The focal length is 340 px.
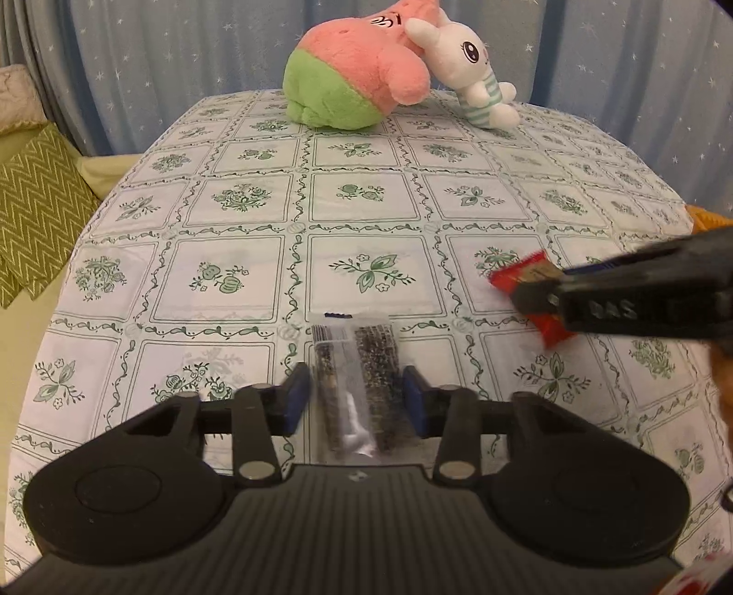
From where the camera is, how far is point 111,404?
14.8 centimetres

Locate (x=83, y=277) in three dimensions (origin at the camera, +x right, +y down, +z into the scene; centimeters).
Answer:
(-21.3, -1.0, 20.4)

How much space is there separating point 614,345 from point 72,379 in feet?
1.168

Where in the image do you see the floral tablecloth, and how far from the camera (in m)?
[367, 206], 0.267 m

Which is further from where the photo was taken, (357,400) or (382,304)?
(382,304)

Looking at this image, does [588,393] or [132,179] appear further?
[132,179]

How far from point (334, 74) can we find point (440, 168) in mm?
146

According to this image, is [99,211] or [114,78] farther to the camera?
[114,78]

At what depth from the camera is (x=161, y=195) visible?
0.902 ft

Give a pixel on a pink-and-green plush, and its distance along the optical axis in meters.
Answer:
(358, 83), 0.301 meters

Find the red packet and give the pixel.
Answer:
[527, 275]

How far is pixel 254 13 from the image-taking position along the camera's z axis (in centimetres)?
53.7

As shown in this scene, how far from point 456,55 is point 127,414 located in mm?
451

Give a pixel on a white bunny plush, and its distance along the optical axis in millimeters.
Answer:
[477,78], 348 millimeters

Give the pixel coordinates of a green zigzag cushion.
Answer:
(32, 206)

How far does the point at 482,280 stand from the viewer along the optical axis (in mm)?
220

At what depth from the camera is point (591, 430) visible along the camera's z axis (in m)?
0.064

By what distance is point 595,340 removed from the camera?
189mm

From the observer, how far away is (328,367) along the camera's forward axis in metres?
0.148

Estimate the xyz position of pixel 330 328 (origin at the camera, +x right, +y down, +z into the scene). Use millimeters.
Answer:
(-12, 18, 160)

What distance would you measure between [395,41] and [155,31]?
2.353 ft

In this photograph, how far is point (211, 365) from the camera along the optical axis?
17.2 cm
